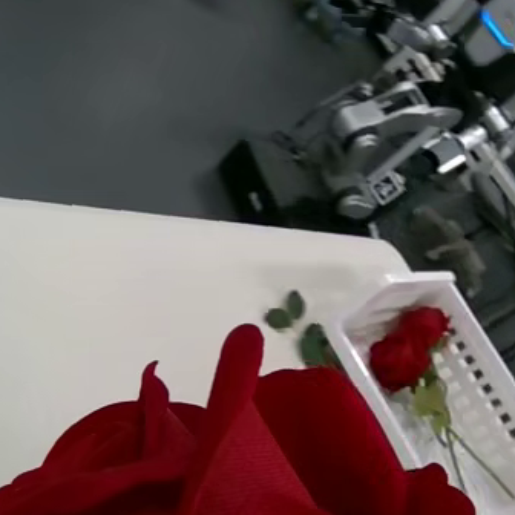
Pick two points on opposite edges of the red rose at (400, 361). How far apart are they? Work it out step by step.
Real size ≈ 7.5 cm
Endpoints: (383, 337), (416, 384)
Size in pixels = √((416 − 383)² + (384 − 337)²) = 57 px
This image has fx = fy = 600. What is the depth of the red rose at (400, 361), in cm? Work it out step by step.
Distance from the camera = focal length × real size ÷ size in pixels = 600 × 7.5 ÷ 57 = 78.9 cm
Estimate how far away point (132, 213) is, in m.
0.658
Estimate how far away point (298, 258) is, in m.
0.872
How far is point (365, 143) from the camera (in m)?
2.078
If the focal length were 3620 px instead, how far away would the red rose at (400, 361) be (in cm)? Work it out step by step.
Distance from the camera = focal length × real size ÷ size in pixels = 3620 × 7.5 ÷ 57 = 476.3 cm
